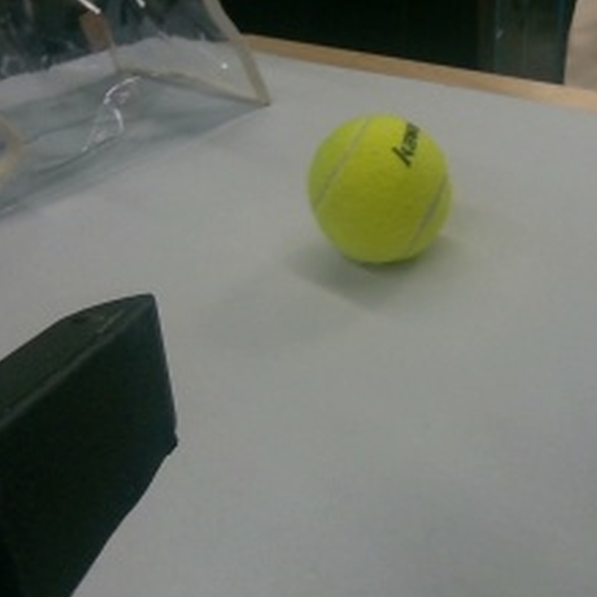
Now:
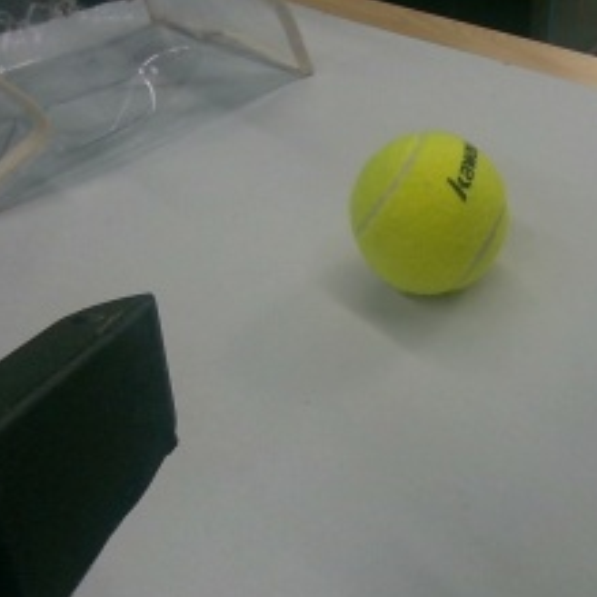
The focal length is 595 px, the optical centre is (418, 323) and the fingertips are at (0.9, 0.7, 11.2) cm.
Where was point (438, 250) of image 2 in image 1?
[388, 210]
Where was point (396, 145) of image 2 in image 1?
[346, 126]
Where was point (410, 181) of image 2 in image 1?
[359, 152]
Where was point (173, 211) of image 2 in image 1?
[143, 217]
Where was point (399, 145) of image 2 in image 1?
[348, 126]
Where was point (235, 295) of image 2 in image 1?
[205, 280]
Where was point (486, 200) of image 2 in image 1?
[429, 166]
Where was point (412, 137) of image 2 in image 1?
[360, 119]
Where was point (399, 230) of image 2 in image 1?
[352, 195]
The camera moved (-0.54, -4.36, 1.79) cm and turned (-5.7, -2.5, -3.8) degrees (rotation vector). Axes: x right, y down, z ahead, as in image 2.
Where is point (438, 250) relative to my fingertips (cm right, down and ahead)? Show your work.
Same point in image 1: (388, 210)
Lens distortion: small
Without the rotation = (388, 210) rotated by (5.7, 2.5, 3.8) degrees = (423, 147)
Disparity in y = 147 - 250 = -103 px
Pixels from centre = 147 - 323 = -176 px
Depth = (focal length * move down - pixels from centre * move ahead) / disparity = (595 * (-4.36) - (-176) * 1.79) / (-103) = (-2594.2 - (-315.04)) / (-103) = -2279.16 / (-103) = 22.1 cm
Right of the camera = (x - centre x) * depth / focal length = (438 - 418) * 22.1 / 595 = 0.7 cm
Down from the camera = (y - centre y) * depth / focal length = (250 - 323) * 22.1 / 595 = -2.7 cm
From the fingertips = (right, down, depth) - fingertips = (0.7, -2.7, 22.1) - (0.9, 0.7, 11.2) = (-0.2, -3.4, 10.9) cm
If I closed now, would that point be between the fingertips? no
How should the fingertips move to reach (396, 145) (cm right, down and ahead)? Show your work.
Same point in image 1: (346, 126)
Lens distortion: small
Without the rotation = (346, 126) rotated by (5.7, 2.5, 3.8) degrees = (386, 55)
Disparity in y = 55 - 145 = -90 px
Pixels from centre = 55 - 323 = -268 px
Depth = (focal length * move down - pixels from centre * move ahead) / disparity = (595 * (-4.36) - (-268) * 1.79) / (-90) = (-2594.2 - (-479.72)) / (-90) = -2114.48 / (-90) = 23.5 cm
Right of the camera = (x - centre x) * depth / focal length = (396 - 418) * 23.5 / 595 = -0.9 cm
Down from the camera = (y - centre y) * depth / focal length = (145 - 323) * 23.5 / 595 = -7.0 cm
From the fingertips = (right, down, depth) - fingertips = (-0.9, -7.0, 23.5) - (0.9, 0.7, 11.2) = (-1.8, -7.7, 12.3) cm
If I closed now, would that point be between the fingertips? no
